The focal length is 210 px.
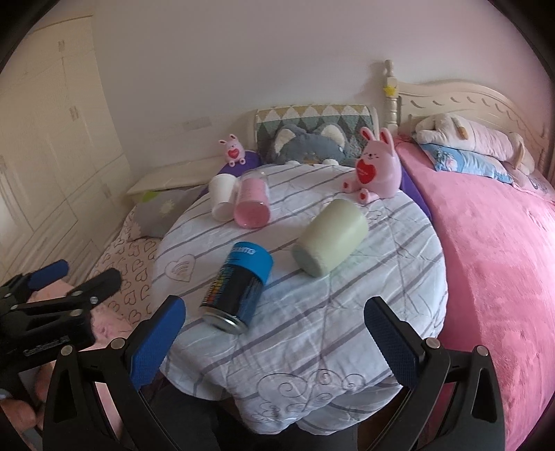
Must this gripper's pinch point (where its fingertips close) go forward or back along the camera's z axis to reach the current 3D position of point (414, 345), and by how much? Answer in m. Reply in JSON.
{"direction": "back", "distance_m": 0.067}

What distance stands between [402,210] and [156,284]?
490mm

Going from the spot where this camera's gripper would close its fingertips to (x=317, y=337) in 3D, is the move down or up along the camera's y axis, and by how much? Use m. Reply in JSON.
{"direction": "down", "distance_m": 0.080}

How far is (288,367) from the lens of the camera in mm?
209

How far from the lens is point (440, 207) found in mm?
577

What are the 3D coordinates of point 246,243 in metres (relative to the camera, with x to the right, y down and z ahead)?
(-0.036, 0.007, 0.285)

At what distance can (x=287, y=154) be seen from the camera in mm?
1003

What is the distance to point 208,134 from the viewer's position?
1.38 m

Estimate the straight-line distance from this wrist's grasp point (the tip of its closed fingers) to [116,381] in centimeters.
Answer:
10.1

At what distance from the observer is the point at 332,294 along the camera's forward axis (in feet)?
0.89

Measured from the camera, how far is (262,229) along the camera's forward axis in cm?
39.8

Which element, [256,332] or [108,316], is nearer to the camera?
[256,332]

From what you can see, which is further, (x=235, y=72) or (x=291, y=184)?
(x=235, y=72)

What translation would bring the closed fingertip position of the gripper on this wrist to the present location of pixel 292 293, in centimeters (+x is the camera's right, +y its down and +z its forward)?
(2.5, 3.9, 15.6)

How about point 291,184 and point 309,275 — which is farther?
point 291,184

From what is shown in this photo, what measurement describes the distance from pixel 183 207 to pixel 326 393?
3.645ft

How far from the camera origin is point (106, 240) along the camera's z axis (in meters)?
1.52

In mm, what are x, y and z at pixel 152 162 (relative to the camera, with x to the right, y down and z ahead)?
(-1108, -688, 1647)

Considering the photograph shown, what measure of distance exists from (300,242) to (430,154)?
1012mm

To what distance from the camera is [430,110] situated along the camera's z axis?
844mm

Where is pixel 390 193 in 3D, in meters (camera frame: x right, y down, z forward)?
(0.248, -0.096, 0.399)

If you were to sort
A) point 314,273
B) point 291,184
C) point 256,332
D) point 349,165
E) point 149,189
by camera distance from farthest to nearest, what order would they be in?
1. point 149,189
2. point 349,165
3. point 291,184
4. point 314,273
5. point 256,332

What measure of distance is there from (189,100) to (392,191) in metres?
1.46

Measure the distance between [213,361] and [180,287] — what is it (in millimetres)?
141

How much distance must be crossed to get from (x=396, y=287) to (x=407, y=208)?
0.21 metres

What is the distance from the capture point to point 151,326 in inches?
2.97

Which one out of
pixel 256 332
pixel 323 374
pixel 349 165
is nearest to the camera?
pixel 323 374
